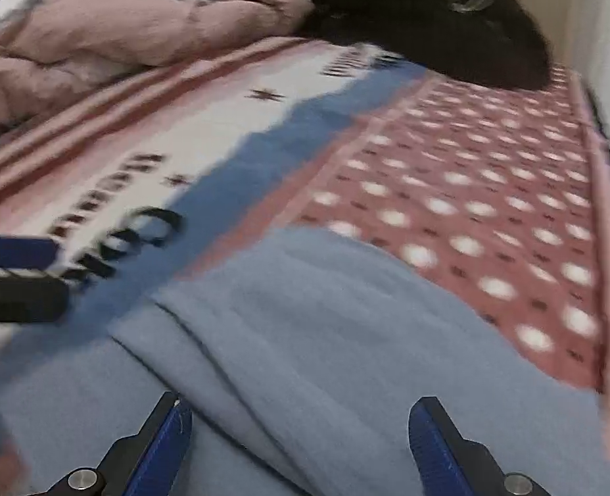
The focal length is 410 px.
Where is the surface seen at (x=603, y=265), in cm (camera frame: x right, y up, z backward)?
(24.0, -0.6, -26.3)

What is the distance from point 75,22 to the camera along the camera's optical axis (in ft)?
2.163

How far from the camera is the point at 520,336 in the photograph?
0.209 meters

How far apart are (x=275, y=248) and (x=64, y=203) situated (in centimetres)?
29.7

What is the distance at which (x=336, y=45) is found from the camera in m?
0.807

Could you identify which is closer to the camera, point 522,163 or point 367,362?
point 367,362

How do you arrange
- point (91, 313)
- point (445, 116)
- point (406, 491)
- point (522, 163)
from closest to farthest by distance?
point (406, 491) < point (91, 313) < point (522, 163) < point (445, 116)

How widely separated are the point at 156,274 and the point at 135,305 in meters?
0.031

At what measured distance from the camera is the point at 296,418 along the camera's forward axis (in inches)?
4.62

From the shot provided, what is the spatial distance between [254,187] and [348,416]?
257 millimetres

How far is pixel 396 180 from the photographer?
0.346 metres

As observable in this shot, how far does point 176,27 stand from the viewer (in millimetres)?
763

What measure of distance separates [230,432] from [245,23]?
0.953 m

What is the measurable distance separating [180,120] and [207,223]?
0.255 meters

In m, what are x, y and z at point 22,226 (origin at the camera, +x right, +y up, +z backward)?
(-0.286, 0.031, -0.340)

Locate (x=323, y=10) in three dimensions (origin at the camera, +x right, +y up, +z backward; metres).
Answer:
(0.048, 0.587, -0.876)

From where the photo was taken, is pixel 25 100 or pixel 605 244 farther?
pixel 25 100

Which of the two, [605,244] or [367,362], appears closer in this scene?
[367,362]

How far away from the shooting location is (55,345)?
0.220 m

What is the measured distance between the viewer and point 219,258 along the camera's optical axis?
11.00 inches

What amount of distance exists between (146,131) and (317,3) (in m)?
0.664

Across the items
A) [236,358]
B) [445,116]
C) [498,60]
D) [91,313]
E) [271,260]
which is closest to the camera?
[236,358]

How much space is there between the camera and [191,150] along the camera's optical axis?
1.381 ft
